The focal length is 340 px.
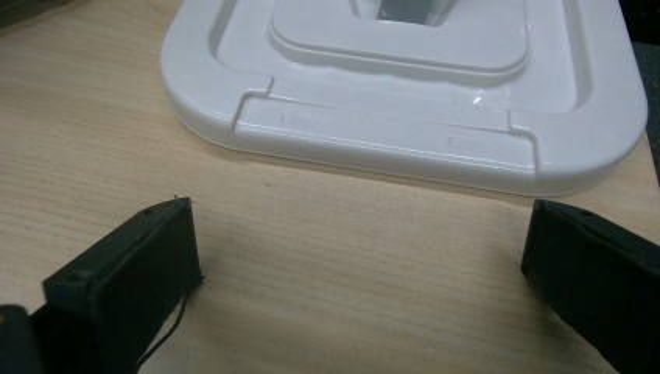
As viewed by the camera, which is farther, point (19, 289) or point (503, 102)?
point (503, 102)

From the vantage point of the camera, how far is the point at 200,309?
0.09 meters

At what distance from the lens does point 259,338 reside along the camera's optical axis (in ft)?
0.29

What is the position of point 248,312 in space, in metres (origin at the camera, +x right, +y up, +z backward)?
(-0.022, -0.034, -0.091)

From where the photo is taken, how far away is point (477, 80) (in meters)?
0.12

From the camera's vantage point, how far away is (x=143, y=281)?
0.207 feet

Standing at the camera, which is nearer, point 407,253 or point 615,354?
point 615,354

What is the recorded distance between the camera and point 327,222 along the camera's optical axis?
0.337ft

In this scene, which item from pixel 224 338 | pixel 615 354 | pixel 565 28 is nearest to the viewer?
pixel 615 354

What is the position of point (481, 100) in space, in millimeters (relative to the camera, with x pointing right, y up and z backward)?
(53, 30, -118)

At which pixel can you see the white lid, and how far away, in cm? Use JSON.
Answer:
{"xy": [405, 77], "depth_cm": 12.1}

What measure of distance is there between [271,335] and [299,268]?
0.74 inches

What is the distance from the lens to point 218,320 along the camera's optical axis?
0.09 meters

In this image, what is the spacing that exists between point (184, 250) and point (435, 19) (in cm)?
11.9

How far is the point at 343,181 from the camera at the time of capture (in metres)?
0.11

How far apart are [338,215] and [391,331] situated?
3.5cm

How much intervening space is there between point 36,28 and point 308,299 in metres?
0.16

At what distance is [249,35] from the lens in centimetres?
13.0
